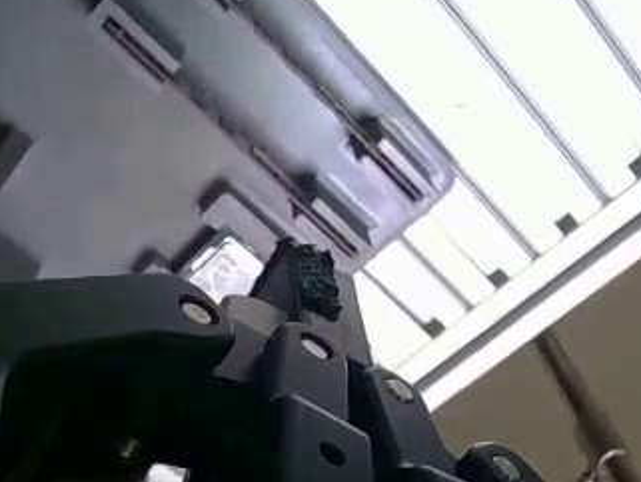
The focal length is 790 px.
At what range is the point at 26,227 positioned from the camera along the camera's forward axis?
0.345 m

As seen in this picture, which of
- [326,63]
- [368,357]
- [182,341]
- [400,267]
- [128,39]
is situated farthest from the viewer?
[400,267]

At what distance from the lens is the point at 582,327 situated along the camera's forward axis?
1416mm

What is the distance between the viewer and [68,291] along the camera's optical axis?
0.098 metres

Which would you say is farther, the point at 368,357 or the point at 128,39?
the point at 128,39

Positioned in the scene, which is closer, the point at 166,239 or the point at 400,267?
the point at 166,239

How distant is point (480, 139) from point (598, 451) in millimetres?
311

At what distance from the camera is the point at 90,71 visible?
0.318 metres

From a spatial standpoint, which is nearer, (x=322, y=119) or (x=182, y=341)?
(x=182, y=341)

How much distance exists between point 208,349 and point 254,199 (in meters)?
0.245

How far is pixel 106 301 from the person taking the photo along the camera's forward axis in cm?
10.0

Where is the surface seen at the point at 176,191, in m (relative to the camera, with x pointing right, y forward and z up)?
(-0.063, 0.345, 0.021)

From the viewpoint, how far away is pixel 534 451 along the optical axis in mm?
1534

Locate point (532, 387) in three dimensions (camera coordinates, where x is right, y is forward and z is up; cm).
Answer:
(39.2, 146.5, -27.2)

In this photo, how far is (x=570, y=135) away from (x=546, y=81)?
0.028 meters

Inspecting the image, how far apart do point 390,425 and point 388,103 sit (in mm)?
242

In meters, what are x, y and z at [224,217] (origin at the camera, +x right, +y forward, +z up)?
(-0.042, 0.343, 0.010)

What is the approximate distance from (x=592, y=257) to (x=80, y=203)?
0.240 metres

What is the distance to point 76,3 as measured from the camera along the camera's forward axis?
306 millimetres

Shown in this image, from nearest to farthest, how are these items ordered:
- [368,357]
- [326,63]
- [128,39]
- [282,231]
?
[368,357]
[128,39]
[326,63]
[282,231]

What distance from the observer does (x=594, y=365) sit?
57.31 inches

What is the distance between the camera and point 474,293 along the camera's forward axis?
391 mm

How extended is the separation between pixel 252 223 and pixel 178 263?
42 millimetres
